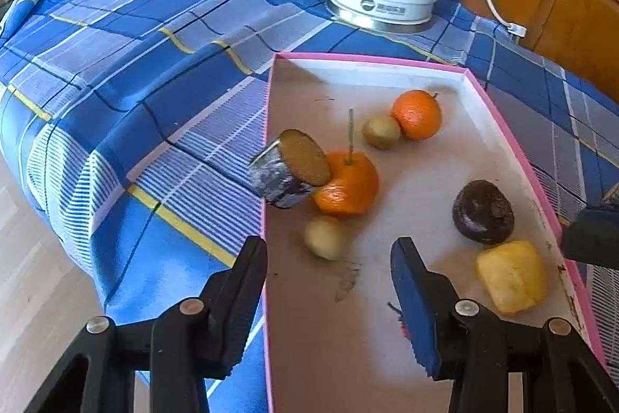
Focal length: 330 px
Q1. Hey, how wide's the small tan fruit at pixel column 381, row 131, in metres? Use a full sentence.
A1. The width across the small tan fruit at pixel column 381, row 131 works out to 0.025 m.

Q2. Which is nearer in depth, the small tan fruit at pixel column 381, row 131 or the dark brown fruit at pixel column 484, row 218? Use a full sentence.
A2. When the small tan fruit at pixel column 381, row 131 and the dark brown fruit at pixel column 484, row 218 are compared by distance to the camera, the closer is the dark brown fruit.

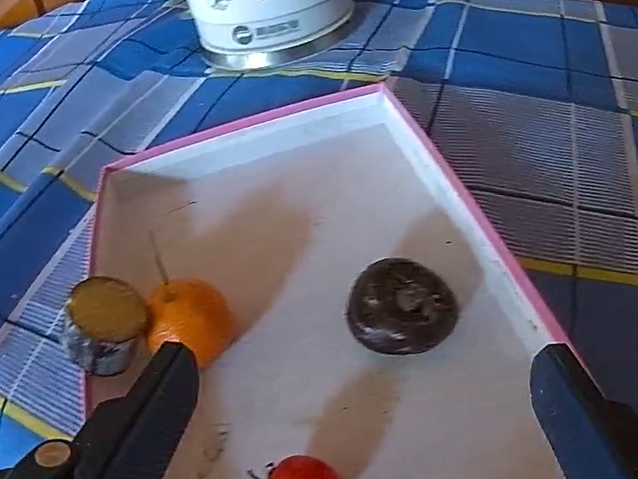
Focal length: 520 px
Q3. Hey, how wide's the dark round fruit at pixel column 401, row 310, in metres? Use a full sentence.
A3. The width across the dark round fruit at pixel column 401, row 310 works out to 0.046 m.

